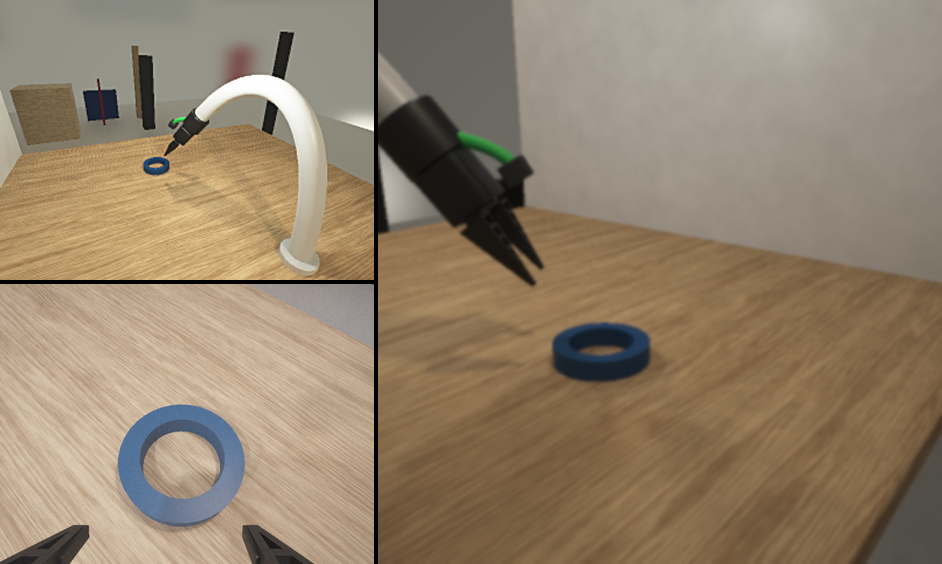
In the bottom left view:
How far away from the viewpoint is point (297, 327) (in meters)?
0.345

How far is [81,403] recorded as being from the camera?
9.79 inches

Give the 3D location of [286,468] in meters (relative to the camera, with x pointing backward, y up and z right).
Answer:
(-0.218, -0.046, 0.102)

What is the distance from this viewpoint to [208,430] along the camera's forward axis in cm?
21.5

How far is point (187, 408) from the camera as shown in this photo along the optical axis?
222 millimetres

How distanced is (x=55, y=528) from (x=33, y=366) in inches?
7.71

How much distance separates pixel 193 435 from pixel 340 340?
29.1 cm

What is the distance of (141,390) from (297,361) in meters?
0.220

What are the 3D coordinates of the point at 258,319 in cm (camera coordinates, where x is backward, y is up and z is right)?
(-35.0, 17.0, 11.6)

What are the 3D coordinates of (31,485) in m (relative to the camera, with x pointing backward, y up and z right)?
(-0.199, -0.056, -0.139)

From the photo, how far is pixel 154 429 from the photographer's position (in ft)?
0.682

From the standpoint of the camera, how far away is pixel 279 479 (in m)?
0.212

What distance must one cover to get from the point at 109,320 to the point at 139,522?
28.5 cm

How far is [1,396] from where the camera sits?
0.248 metres

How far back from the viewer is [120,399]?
25.4 centimetres

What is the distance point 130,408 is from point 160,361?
0.082 metres

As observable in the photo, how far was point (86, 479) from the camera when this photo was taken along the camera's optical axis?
0.204 meters

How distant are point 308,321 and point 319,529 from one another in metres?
0.322
